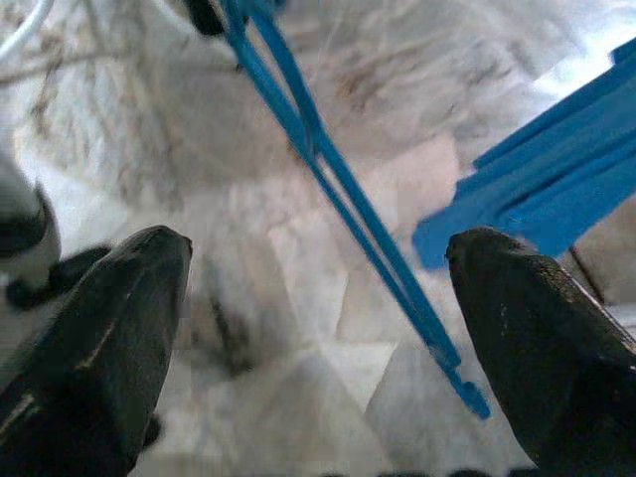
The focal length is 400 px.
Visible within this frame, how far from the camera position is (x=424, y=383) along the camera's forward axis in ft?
2.830

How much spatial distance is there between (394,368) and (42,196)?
70.1 cm

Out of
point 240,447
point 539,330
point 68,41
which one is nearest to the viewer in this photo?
point 539,330

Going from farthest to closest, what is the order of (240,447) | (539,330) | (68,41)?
(68,41)
(240,447)
(539,330)

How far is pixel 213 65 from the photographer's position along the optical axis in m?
1.027

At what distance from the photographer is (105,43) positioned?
0.973 m

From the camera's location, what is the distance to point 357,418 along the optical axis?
80.0cm

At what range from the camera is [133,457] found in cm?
7.2

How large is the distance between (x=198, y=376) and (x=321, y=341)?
0.819 feet

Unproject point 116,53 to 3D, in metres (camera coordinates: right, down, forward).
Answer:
(-0.486, -0.443, 0.969)

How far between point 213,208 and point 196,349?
0.301 meters

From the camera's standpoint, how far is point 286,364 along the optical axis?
802mm

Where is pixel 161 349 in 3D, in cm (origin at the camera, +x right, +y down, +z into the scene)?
(-3.3, 2.4, 8.6)

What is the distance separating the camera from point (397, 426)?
32.07 inches

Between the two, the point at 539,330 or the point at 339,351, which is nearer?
the point at 539,330

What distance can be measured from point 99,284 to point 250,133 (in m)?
0.957

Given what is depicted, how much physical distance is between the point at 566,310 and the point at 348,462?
821 mm

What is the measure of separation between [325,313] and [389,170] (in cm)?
42.4

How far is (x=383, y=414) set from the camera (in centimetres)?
81.6

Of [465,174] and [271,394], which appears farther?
[465,174]

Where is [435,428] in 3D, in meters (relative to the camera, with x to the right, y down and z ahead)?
(0.245, 0.399, 0.834)

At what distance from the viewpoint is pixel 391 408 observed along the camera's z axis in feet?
2.705

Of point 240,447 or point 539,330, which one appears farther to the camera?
point 240,447
